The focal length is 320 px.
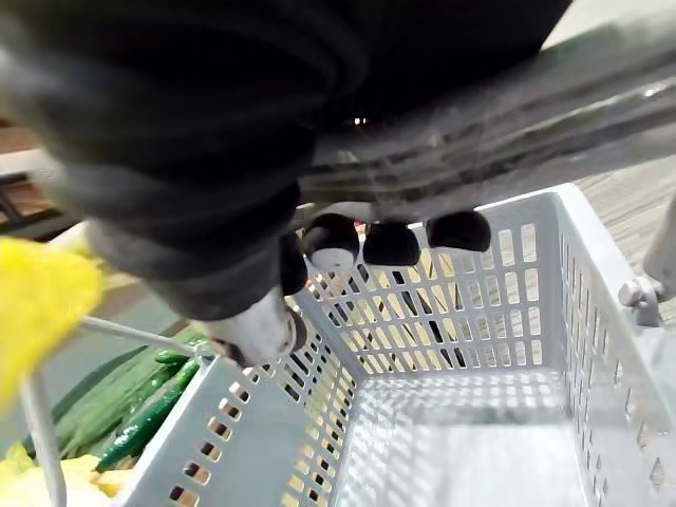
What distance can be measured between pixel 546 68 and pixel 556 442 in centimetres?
31.8

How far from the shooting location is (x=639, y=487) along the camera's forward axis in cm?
12.6

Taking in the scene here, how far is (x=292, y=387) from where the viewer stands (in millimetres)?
301

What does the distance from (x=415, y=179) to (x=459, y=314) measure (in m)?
0.255

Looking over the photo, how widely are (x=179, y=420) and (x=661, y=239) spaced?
10.48 inches

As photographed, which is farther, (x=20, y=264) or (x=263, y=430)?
(x=263, y=430)

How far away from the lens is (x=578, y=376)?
231 mm

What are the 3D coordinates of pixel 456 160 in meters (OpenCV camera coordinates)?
(0.030, -0.025, 0.076)

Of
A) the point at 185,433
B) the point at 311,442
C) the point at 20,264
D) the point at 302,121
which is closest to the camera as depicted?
the point at 302,121

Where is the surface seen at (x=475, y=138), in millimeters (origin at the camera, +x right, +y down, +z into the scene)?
(32, -28, 70)

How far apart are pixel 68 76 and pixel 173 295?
0.043 m

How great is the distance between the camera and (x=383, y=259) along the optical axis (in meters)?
0.122

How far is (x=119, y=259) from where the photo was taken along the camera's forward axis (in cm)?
6.2

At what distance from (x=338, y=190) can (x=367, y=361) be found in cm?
32.6

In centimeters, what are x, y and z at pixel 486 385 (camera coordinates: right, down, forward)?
(16.1, 12.3, 32.9)

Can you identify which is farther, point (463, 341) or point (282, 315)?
point (463, 341)

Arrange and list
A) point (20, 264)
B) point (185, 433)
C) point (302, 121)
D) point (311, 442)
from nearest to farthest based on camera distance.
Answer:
1. point (302, 121)
2. point (20, 264)
3. point (185, 433)
4. point (311, 442)

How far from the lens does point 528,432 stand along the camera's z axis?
0.282 metres

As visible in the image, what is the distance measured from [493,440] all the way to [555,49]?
32.5 centimetres

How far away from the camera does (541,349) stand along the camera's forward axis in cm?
30.4

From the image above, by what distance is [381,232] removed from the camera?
120mm

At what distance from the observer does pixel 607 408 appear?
16.2 cm

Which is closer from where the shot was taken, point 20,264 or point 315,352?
point 20,264
